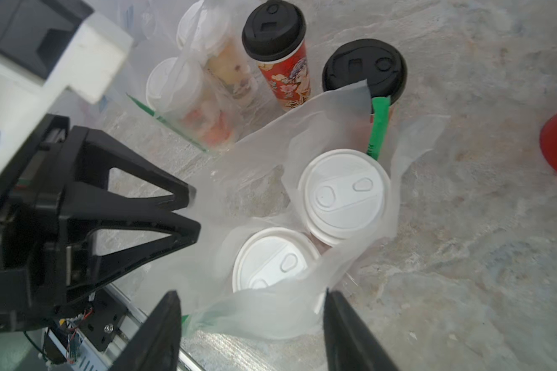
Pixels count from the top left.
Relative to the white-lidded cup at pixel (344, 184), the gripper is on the left.
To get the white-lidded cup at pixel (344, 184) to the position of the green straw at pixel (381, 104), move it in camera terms 20 mm to the right, 66 mm up and 34 mm back.
